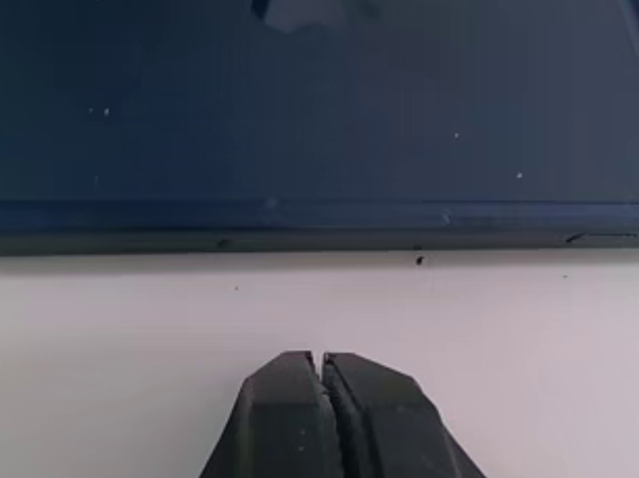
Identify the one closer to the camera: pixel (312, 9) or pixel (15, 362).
pixel (15, 362)
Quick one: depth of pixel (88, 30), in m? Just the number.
0.112
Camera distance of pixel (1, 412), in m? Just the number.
0.094
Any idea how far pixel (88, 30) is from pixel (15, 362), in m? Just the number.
0.046
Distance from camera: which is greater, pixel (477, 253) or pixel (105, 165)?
pixel (477, 253)
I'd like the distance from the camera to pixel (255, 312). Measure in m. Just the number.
0.108
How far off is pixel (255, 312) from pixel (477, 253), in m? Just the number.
0.036
